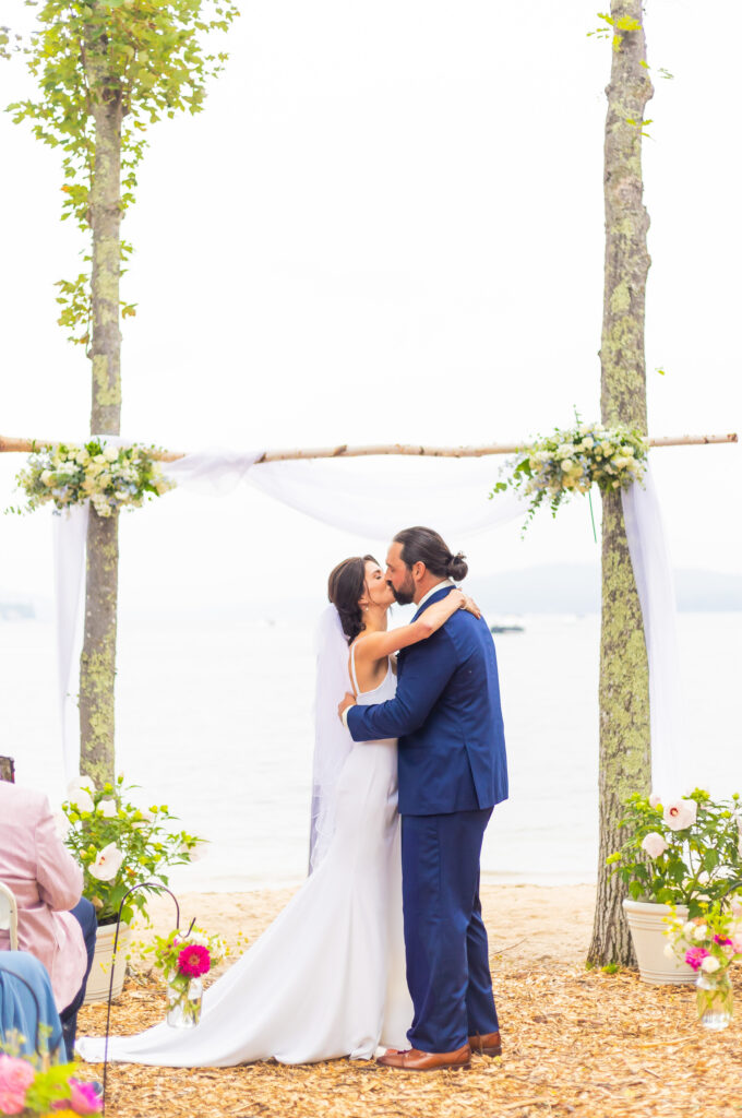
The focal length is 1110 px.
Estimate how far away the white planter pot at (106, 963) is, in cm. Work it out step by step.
Edge pixels: (116, 923), (101, 1002)
Actual size ~ 31.7 cm
Apparent size = sqrt((116 - 101)**2 + (1002 - 923)**2) = 80 px
Distance = focal length * actual size / apparent size = 1110 * 31.7 / 80 = 439.8 cm
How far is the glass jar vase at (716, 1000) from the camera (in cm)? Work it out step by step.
Edge pixels: (716, 972), (718, 1030)
Actual size ~ 19.8 cm
Apparent size = sqrt((718 - 716)**2 + (1030 - 972)**2) = 58 px
Distance = focal length * actual size / apparent size = 1110 * 19.8 / 58 = 378.9 cm
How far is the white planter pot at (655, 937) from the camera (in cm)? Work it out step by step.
Edge pixels: (650, 902), (670, 984)
Actual size ~ 34.3 cm
Apparent size = sqrt((670 - 650)**2 + (984 - 902)**2) = 84 px
Distance = focal length * actual size / apparent size = 1110 * 34.3 / 84 = 453.2 cm
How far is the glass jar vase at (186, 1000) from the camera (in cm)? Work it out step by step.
Edge pixels: (189, 979), (189, 1027)
Actual size ~ 14.1 cm
Apparent size = 1027 - 979 = 48 px
Distance = focal length * actual size / apparent size = 1110 * 14.1 / 48 = 326.1 cm
